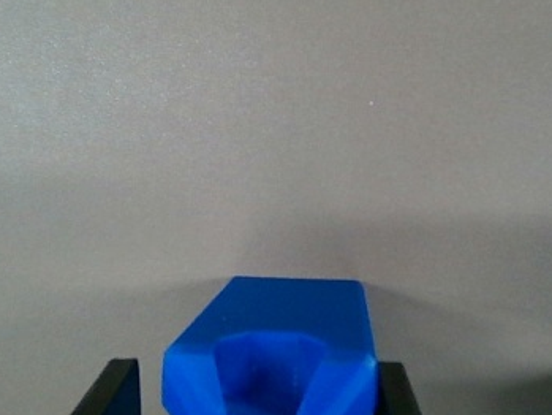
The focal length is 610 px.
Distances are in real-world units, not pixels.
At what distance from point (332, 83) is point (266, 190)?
0.042 metres

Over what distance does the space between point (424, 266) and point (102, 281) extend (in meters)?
0.109

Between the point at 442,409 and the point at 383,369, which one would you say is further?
the point at 442,409

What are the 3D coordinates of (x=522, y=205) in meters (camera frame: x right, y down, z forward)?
(0.081, -0.001, 0.197)

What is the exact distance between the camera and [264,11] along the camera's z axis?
0.200 m

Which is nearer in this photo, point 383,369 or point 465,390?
point 383,369

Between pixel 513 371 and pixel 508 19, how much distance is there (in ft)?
0.380

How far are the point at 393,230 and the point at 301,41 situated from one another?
0.228ft

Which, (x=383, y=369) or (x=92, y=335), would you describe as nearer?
(x=383, y=369)

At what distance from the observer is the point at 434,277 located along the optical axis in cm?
20.1

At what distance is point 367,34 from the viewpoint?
0.648ft

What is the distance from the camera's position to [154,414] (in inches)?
8.40

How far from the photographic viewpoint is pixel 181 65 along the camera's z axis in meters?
0.204

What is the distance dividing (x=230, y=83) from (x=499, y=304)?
115 mm

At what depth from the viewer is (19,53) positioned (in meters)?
0.209

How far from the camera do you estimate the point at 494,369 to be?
201 mm

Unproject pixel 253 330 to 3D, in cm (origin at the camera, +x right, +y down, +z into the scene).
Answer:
(-0.5, 2.9, 14.7)

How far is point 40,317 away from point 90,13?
0.105 meters

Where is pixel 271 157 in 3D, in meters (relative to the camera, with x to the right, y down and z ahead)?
(-0.001, -0.017, 0.203)

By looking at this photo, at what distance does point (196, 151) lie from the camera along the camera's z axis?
0.205 meters

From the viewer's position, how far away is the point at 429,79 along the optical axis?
197 millimetres
